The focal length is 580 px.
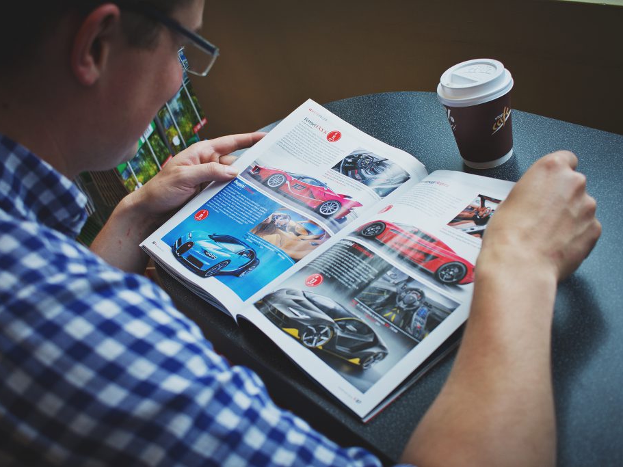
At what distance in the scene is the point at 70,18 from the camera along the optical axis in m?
0.57

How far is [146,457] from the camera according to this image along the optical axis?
48cm

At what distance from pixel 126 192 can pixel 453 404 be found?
3.91ft

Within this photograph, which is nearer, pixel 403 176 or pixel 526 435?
pixel 526 435

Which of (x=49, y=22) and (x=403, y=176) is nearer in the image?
(x=49, y=22)

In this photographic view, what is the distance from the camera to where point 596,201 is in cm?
79

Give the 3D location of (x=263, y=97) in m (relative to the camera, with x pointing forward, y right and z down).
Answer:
(2.05, -0.17, -0.48)

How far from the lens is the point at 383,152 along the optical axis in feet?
3.00

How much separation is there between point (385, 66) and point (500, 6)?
0.41 metres

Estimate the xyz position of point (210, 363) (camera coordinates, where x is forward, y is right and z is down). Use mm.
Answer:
(535, -94, 121)

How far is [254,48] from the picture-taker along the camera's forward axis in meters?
1.93

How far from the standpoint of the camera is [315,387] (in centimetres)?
66

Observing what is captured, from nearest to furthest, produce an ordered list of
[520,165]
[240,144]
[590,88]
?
[520,165]
[240,144]
[590,88]

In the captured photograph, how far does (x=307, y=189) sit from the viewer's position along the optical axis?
89 cm

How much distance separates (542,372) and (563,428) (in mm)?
64

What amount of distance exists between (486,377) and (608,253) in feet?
0.92

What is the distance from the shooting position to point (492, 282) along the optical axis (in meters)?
0.62

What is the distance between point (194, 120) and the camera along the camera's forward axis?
1751 mm

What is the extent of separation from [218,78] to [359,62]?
0.64 meters

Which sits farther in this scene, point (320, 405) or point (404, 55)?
point (404, 55)

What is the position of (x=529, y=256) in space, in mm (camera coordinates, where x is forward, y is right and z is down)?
(637, 238, 25)

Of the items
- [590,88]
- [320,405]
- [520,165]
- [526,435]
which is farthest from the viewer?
[590,88]

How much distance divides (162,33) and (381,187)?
1.26 ft
